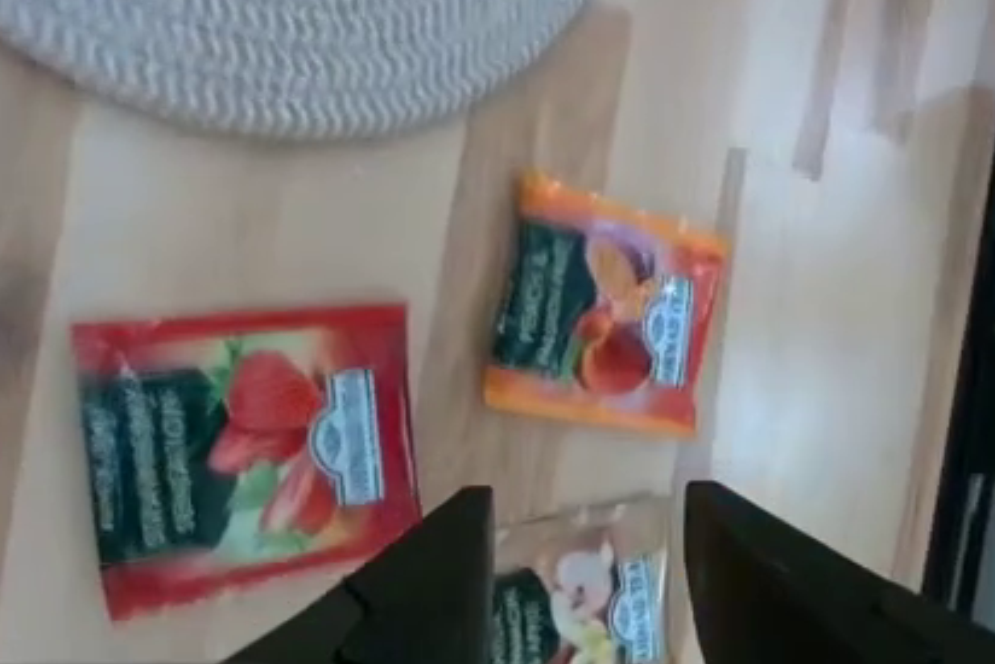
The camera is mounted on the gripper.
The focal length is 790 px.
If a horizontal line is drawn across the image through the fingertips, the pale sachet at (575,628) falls below it.
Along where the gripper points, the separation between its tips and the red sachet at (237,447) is 6.7 centimeters.
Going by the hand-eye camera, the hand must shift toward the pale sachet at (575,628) down.
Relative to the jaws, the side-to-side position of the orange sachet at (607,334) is 1.4 centimeters right.
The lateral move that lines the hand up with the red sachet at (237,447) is 7.6 centimeters left.
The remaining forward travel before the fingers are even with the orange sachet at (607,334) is 12.4 centimeters.
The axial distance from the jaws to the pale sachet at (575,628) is 9.6 centimeters.
